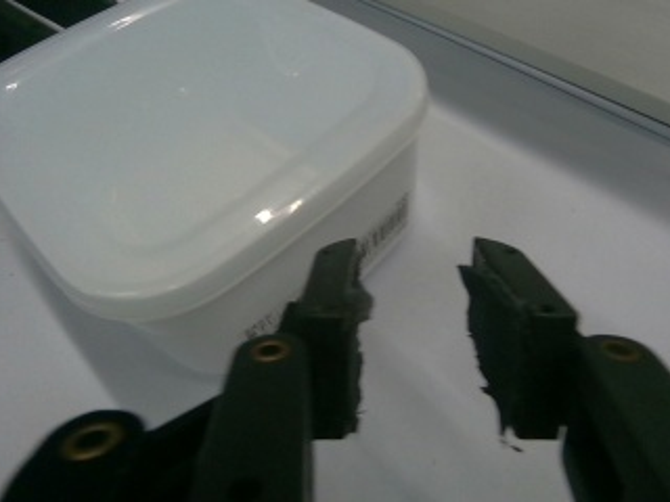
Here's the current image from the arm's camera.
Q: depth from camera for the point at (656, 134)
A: Around 18.8 centimetres
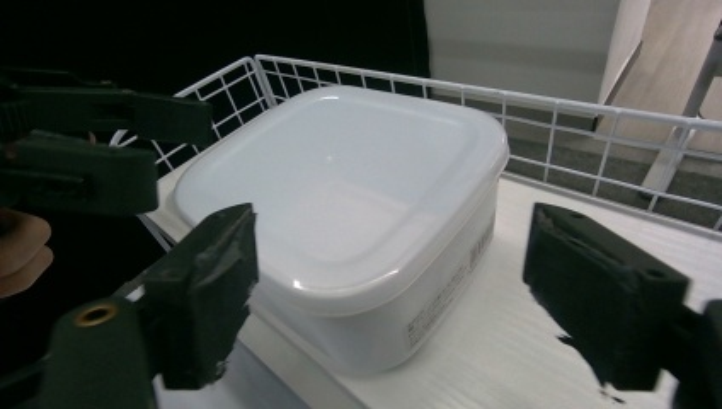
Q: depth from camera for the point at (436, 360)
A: Around 14.8 centimetres
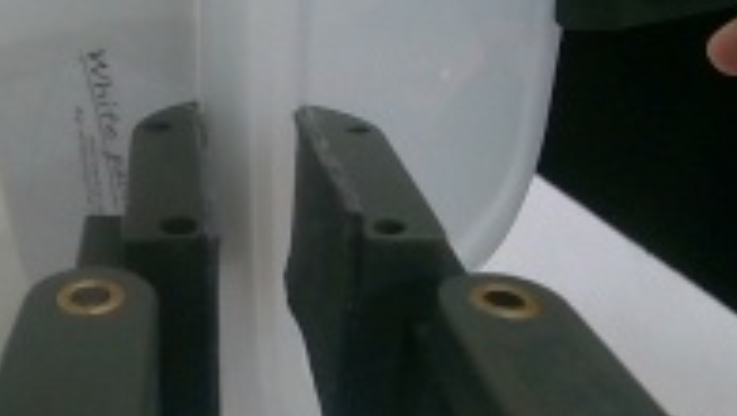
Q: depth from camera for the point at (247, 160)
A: Around 12.1 centimetres
